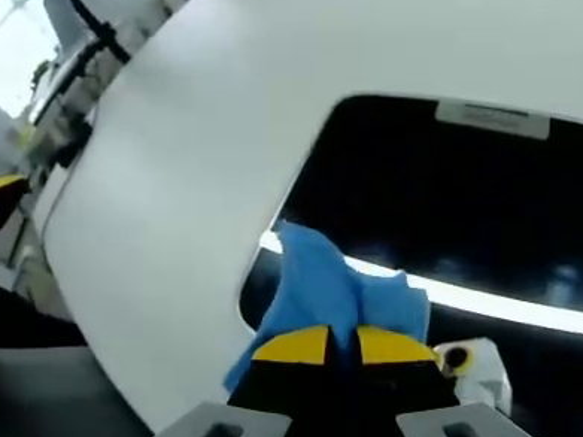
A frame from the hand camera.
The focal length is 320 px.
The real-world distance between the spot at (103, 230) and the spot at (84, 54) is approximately 616 millimetres.
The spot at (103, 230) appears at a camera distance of 289 millimetres.
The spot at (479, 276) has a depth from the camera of 115 millimetres.
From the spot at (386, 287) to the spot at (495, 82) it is 149 millimetres.
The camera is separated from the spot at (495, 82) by 153 millimetres.
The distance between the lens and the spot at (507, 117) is 136 millimetres.
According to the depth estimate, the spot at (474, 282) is 115 millimetres from the camera.
